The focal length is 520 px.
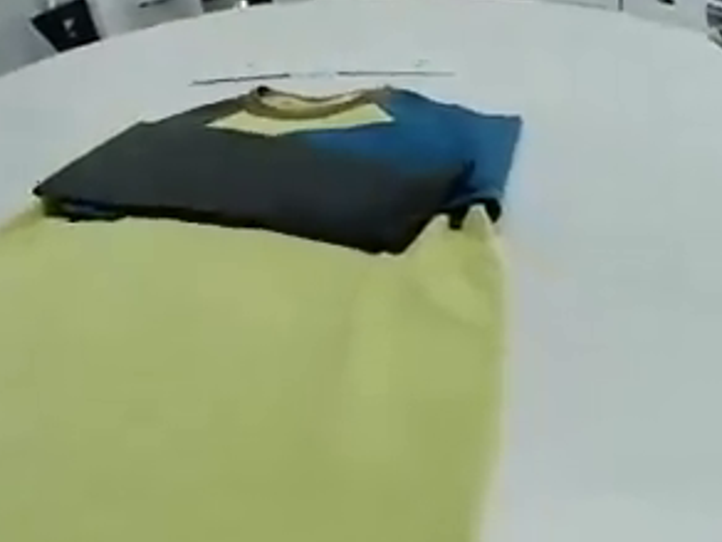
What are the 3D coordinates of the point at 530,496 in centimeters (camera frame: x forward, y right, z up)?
(15.0, 5.7, -6.8)

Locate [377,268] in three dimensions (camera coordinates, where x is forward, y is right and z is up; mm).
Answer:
(246, 8, 1)

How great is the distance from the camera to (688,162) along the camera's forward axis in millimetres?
337

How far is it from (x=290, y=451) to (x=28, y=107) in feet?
2.690

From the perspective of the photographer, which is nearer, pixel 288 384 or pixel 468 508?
pixel 468 508

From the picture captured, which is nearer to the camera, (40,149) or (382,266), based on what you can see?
(382,266)

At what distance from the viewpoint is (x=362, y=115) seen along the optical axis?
39.9 cm

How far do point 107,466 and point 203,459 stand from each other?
39mm

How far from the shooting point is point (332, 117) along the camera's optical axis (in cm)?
40.1

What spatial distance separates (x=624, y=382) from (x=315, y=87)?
399 mm

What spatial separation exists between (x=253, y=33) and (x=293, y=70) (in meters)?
0.303

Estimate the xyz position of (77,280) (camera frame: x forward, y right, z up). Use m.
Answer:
(0.266, -0.159, -0.001)

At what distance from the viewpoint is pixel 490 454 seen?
16.3cm

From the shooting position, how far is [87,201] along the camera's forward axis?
1.091 ft

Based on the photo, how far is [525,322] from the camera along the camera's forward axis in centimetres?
21.2

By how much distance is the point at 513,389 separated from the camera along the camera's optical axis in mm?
185

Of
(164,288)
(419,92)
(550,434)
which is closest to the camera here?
(550,434)

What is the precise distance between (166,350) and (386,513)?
0.122 metres

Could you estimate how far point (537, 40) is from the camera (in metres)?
0.619

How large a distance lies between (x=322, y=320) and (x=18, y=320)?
0.571 feet

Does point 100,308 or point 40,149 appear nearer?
point 100,308

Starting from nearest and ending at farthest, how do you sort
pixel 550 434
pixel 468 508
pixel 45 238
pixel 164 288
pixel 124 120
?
pixel 468 508 → pixel 550 434 → pixel 164 288 → pixel 45 238 → pixel 124 120

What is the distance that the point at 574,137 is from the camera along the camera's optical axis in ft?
1.189
